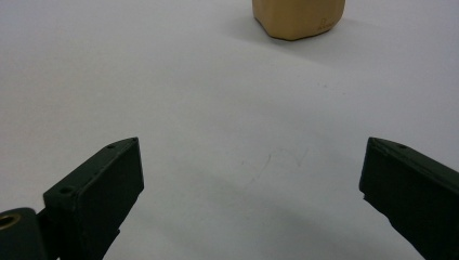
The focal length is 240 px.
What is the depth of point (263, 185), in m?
0.136
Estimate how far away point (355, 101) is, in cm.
17.3
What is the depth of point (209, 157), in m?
0.147
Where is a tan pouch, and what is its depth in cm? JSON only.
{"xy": [293, 20], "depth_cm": 19.6}
